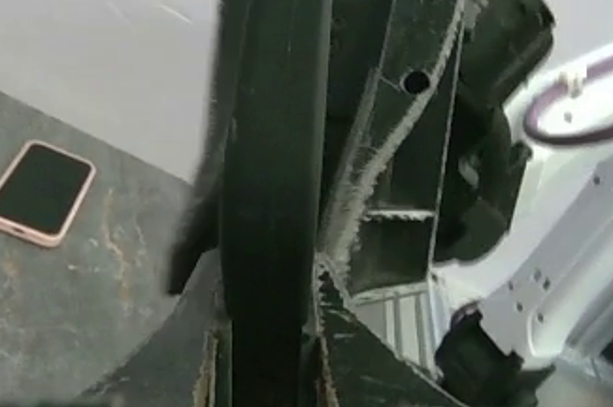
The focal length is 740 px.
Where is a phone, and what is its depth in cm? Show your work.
Location: (36, 196)
Edges: (2, 176), (75, 211)
Apparent size = sqrt((75 - 2)**2 + (211 - 176)**2) = 81 px
Physical size ~ 7.8 cm
Depth = focal length * physical size / apparent size = 740 * 7.8 / 81 = 71.3 cm
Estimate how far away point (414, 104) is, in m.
0.21
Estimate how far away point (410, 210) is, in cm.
23.1
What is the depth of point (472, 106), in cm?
33.0
